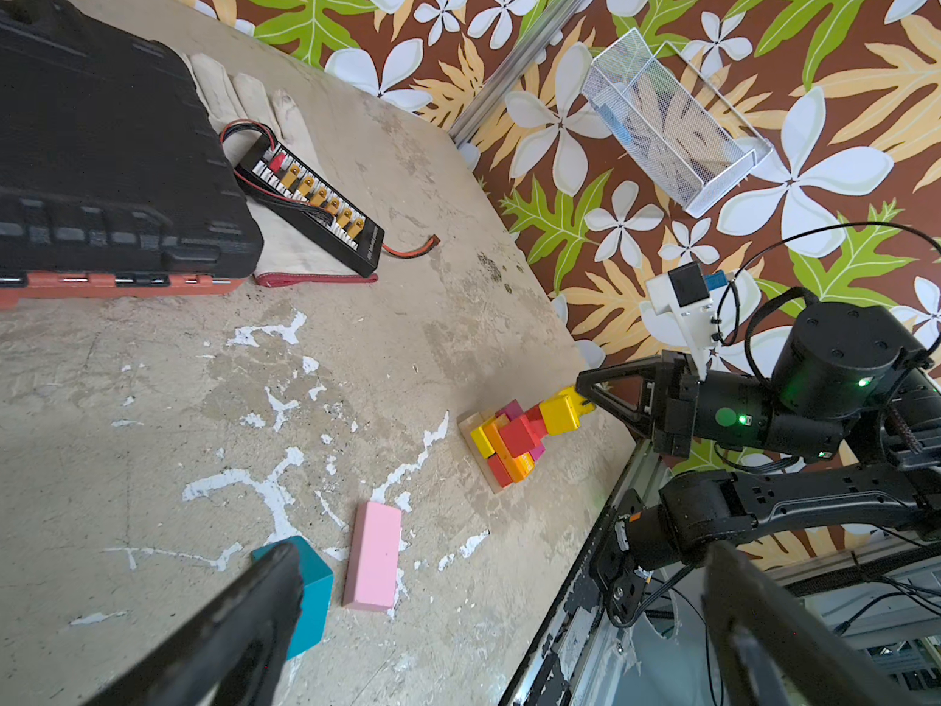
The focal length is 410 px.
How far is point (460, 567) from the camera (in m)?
0.338
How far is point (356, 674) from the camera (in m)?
0.245
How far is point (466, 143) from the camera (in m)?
0.944
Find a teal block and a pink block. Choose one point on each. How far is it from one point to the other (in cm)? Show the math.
Teal block: pixel (316, 573), depth ≈ 23.4 cm
Pink block: pixel (368, 593), depth ≈ 26.0 cm
Offset across the image ≈ 3.4 cm
Depth offset = 26.0 - 23.4 = 2.6 cm
Straight-line distance = √(offset across the image² + depth offset²) = √(3.4² + 2.6²) = 4.3 cm
